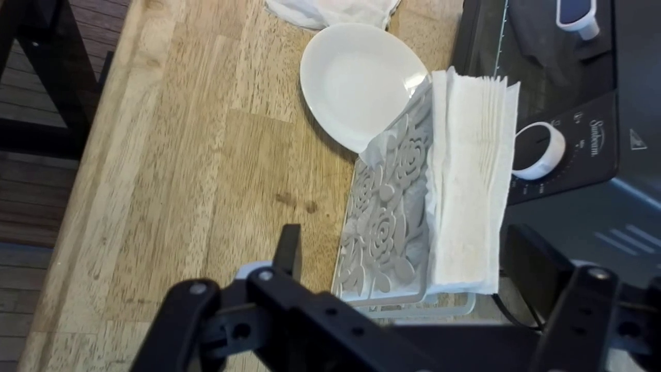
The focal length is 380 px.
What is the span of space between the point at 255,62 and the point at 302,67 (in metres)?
0.049

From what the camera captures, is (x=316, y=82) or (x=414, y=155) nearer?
(x=414, y=155)

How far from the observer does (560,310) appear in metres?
0.093

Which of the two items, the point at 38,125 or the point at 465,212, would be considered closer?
the point at 465,212

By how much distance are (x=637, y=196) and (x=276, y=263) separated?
222 mm

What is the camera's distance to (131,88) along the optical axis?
342 millimetres

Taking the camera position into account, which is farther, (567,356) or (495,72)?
(495,72)

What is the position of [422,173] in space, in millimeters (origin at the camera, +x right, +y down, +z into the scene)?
(58, -10, 245)

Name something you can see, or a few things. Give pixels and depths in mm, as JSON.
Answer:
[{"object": "white oven knob", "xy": [552, 155], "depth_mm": 254}]

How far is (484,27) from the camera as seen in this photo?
1.446 feet

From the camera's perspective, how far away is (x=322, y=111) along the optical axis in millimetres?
394

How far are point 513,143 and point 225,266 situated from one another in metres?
0.241

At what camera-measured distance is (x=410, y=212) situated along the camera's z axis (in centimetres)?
24.8

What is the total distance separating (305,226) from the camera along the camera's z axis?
0.360 metres

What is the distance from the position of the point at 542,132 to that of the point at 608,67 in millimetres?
66

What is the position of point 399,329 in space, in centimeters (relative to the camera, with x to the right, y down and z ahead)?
(1.7, 3.5, 9.6)

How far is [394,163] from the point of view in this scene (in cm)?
29.3

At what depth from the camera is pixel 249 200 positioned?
0.349 metres
